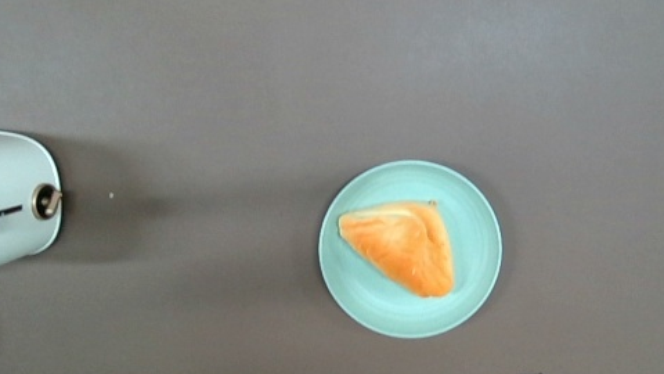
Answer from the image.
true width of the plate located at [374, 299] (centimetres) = 20.1
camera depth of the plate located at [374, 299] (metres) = 0.604
